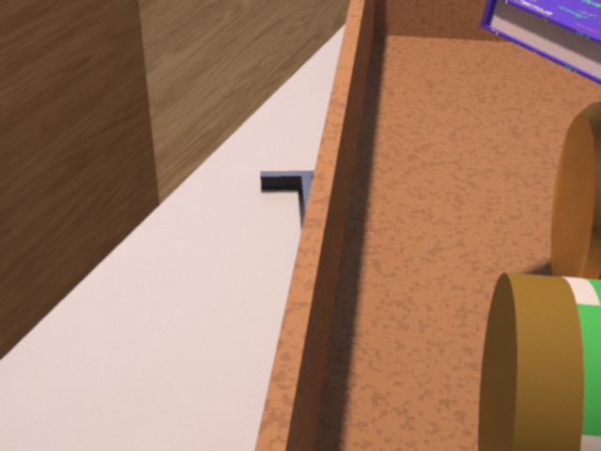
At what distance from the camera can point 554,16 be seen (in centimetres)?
25.2

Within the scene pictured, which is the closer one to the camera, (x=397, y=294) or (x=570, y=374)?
(x=570, y=374)

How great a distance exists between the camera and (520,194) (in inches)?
14.60

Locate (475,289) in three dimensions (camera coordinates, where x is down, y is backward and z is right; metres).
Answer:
(0.024, -0.317, 0.065)

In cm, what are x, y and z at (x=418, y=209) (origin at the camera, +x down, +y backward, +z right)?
(-0.7, -36.1, 5.0)

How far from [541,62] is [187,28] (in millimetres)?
1921

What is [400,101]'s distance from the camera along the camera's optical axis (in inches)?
17.42

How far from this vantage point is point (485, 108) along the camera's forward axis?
1.435ft

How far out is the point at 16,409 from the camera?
0.271m

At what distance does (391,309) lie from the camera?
30.8cm

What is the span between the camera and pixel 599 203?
0.859ft

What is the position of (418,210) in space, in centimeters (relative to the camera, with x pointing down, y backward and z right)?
(-0.6, -36.0, 5.0)

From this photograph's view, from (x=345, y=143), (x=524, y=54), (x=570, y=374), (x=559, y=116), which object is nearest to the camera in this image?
(x=570, y=374)

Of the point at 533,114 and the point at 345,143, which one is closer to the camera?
the point at 345,143

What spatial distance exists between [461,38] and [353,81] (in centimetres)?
21.2

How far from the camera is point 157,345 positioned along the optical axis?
29.6 centimetres

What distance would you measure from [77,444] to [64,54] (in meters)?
0.644

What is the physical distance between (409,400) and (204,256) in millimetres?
107

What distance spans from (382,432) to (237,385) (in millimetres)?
51

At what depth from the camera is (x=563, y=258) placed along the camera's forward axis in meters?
0.300

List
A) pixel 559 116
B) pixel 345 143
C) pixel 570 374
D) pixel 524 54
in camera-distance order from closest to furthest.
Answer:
pixel 570 374
pixel 345 143
pixel 559 116
pixel 524 54

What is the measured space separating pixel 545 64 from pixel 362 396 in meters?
0.281
